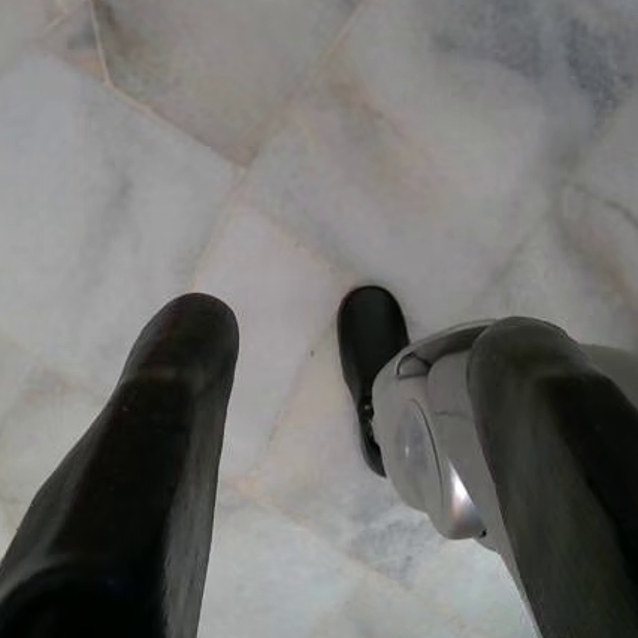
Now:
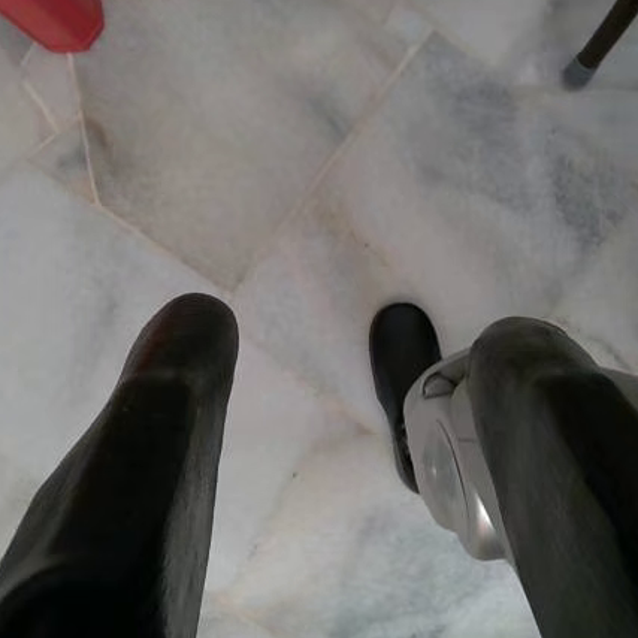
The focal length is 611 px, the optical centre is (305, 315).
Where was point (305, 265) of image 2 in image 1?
[318, 138]
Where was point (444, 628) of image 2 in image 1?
hidden
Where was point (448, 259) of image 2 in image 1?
[463, 127]
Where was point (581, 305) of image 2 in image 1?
[599, 170]
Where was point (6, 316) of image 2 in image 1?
[18, 201]
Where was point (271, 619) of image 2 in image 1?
[292, 502]
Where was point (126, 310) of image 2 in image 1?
[138, 190]
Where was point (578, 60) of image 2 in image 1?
out of view
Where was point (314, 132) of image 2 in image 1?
[324, 3]
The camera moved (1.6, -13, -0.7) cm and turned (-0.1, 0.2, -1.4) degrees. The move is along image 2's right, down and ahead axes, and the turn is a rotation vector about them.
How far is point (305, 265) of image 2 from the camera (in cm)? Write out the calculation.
Same point in image 1: (318, 138)
Lens distortion: small
With the camera's turn undone = (318, 138) rotated by (0.1, -0.2, 1.4) degrees = (320, 137)
Disparity in y = 137 - 265 = -128 px
Pixels from centre = 137 - 315 = -178 px
Depth = (focal length · move down - pixels from centre · move ahead) / disparity = (611 · (-13) - (-178) · (-0.7)) / (-128) = (-7943 - 124.6) / (-128) = -8067.6 / (-128) = 63.0 cm
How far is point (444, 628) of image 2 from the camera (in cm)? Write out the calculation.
Same point in image 1: hidden, so can't triangulate
Estimated depth ≈ 64.2 cm
